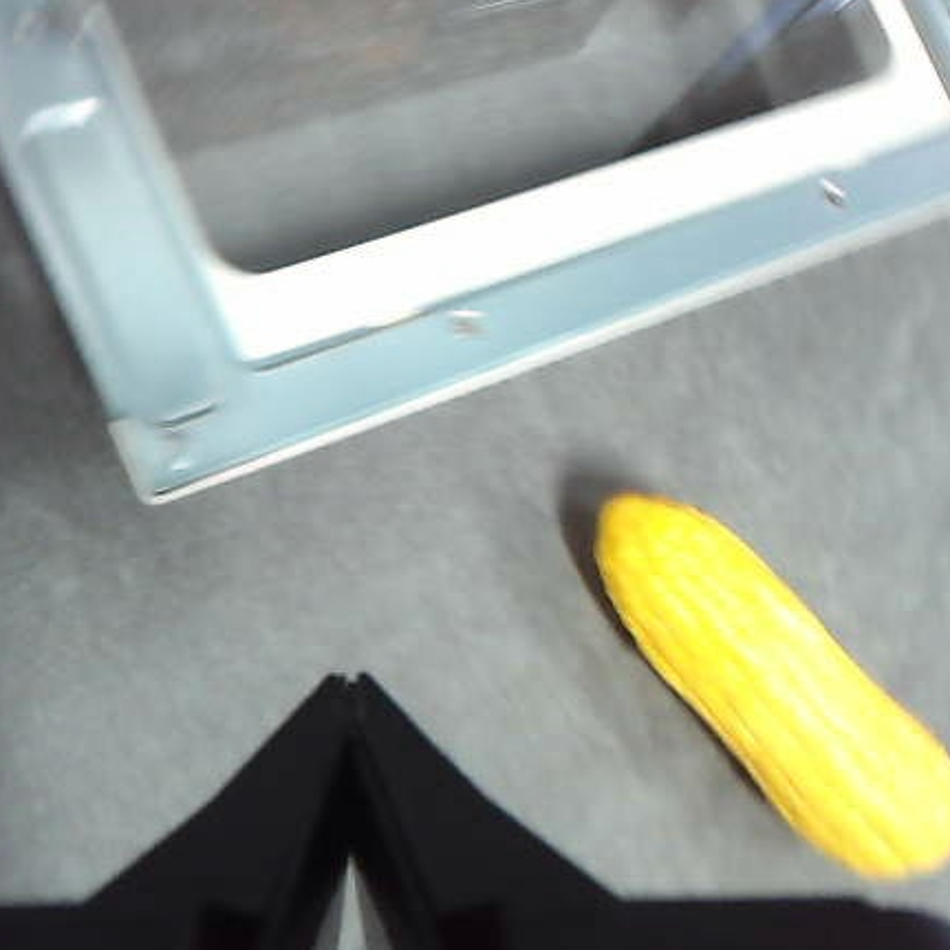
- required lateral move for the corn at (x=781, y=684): Right.
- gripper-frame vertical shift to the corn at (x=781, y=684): Down 6.5 cm.
